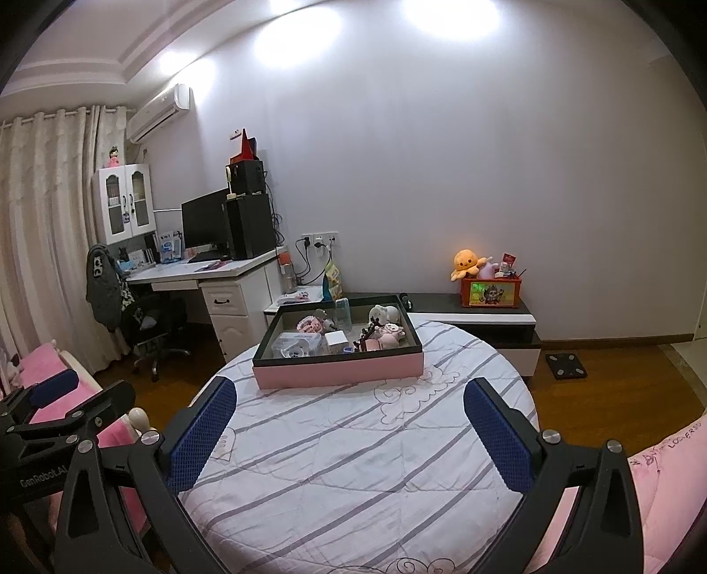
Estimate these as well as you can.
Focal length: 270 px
(1) Compare the spot at (229,83) with the spot at (436,430): which one is closer to the camera? Answer in a sentence.
Solution: The spot at (436,430) is in front.
(2) Compare the spot at (451,216) with the spot at (167,253): which one is closer to the camera? Answer in a sentence.
Solution: The spot at (451,216) is in front.
(3) Compare the spot at (262,118) with the spot at (572,399): which one is closer to the camera? Answer in a sentence.
Solution: The spot at (572,399) is in front.
